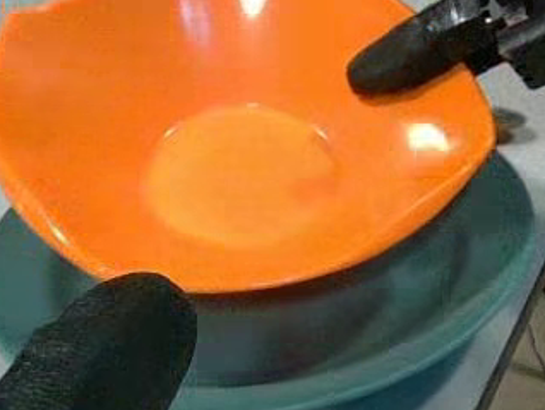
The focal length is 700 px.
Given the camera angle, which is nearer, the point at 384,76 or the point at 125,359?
the point at 125,359

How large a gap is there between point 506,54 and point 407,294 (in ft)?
0.320

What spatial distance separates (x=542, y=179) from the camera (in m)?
0.341

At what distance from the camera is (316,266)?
0.202 m

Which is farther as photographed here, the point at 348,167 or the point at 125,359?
the point at 348,167

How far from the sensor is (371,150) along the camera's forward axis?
29.8 cm

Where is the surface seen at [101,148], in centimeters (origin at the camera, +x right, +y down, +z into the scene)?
(-7.0, -2.3, 29.7)

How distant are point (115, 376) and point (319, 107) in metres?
0.256

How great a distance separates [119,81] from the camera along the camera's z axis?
1.036 feet

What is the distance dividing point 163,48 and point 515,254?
182 millimetres

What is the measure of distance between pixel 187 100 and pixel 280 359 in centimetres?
13.6

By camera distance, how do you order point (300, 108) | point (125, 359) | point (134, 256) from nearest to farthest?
point (125, 359)
point (134, 256)
point (300, 108)

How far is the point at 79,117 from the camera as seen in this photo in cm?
29.8

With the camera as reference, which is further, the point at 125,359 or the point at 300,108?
the point at 300,108

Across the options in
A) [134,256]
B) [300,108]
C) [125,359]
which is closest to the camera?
[125,359]

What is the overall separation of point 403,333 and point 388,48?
4.60 inches

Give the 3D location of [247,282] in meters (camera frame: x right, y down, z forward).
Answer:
(-0.007, 0.022, 0.200)

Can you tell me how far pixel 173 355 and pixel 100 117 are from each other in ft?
0.746

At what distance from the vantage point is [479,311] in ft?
0.745

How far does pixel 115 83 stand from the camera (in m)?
0.315

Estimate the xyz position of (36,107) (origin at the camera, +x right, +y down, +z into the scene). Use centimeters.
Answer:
(-9.2, -3.8, 28.4)

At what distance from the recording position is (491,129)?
0.246 m

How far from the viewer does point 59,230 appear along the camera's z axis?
0.747ft
